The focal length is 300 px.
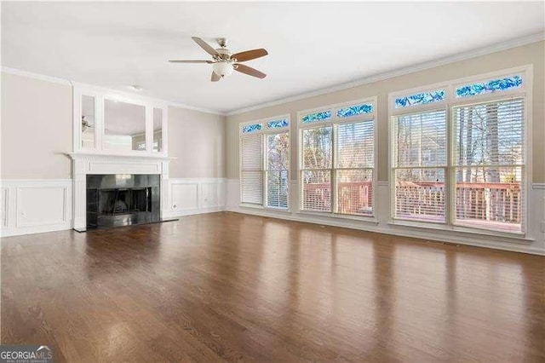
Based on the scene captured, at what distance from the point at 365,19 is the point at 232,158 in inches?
224

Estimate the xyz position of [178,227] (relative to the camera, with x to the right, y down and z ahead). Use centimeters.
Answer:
(-192, 93, 606)

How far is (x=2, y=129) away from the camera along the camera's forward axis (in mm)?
5000

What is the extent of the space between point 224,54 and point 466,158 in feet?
12.9

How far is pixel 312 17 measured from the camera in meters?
3.53

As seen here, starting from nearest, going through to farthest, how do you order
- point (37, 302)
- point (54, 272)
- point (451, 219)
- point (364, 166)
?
1. point (37, 302)
2. point (54, 272)
3. point (451, 219)
4. point (364, 166)

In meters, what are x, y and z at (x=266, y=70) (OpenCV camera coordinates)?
(-0.10, -1.97, 5.25)

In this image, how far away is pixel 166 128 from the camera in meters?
7.38

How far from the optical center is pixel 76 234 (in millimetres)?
5227

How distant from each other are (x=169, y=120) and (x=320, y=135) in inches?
150

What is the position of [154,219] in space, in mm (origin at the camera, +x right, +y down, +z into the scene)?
(-2737, 879, 6879)

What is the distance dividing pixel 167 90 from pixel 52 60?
2123mm

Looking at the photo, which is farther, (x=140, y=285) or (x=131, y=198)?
(x=131, y=198)

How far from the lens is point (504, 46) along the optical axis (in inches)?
165

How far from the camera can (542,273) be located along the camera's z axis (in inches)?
126

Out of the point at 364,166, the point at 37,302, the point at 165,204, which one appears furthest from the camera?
the point at 165,204

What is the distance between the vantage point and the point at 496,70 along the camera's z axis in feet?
14.1

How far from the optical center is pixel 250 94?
677cm

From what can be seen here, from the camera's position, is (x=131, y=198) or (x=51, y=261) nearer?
(x=51, y=261)

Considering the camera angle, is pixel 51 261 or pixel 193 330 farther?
pixel 51 261

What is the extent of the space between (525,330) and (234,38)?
4.23 metres

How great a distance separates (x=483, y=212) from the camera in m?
4.41

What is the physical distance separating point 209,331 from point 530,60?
203 inches
